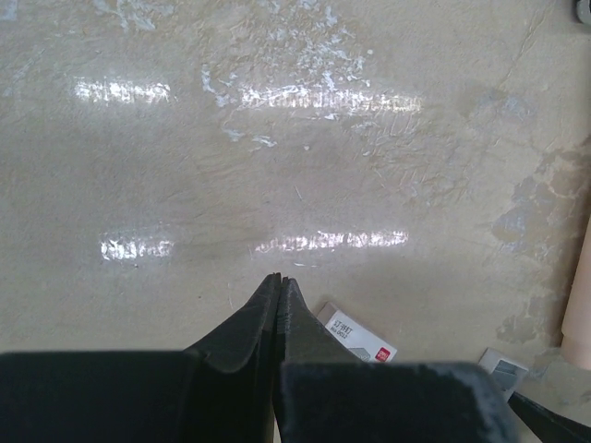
The depth of pixel [553, 354] is 28.6 centimetres.
Pixel [553, 354] and pixel [227, 95] are 31.3 centimetres apart.
The segment joining pixel [228, 46] and pixel [49, 141] has a length of 9.9 centimetres.
Pixel [227, 95] lies at roughly 18.6 centimetres from the camera.
Checking pixel [228, 46] against pixel [335, 335], the one with less depth is pixel [228, 46].
Of pixel [49, 141] and pixel [336, 232], the one nearer the lens is pixel [49, 141].
